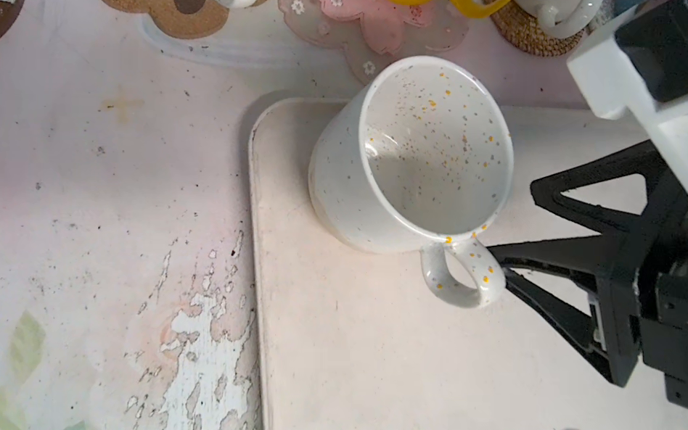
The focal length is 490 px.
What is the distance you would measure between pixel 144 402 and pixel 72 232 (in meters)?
0.094

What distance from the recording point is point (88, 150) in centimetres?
26.8

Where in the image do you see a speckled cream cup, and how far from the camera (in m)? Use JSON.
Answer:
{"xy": [410, 157], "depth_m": 0.334}

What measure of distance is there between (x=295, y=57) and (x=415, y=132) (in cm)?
9.4

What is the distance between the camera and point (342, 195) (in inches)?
10.66

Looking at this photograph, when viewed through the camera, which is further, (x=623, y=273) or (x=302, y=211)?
(x=302, y=211)

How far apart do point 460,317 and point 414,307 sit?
3.6 centimetres

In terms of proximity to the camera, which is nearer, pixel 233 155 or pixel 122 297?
pixel 122 297

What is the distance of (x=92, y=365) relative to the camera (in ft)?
0.850

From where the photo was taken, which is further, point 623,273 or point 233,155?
point 233,155

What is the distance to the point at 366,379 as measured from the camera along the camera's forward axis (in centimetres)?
31.4

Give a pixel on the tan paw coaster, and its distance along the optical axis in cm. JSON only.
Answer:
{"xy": [173, 3], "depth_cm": 29.1}

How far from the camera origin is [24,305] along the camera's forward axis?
9.81 inches

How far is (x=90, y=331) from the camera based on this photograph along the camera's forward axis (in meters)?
0.260

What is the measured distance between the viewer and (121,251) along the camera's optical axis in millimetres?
270

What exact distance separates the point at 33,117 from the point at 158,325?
0.130m

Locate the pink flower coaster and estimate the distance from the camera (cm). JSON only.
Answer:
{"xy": [353, 15], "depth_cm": 34.7}

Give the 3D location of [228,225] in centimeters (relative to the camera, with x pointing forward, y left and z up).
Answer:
(29.4, 7.1, -0.5)

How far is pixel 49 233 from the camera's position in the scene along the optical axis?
0.843ft

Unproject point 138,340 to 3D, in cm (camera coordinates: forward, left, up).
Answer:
(26.9, 11.3, -6.3)
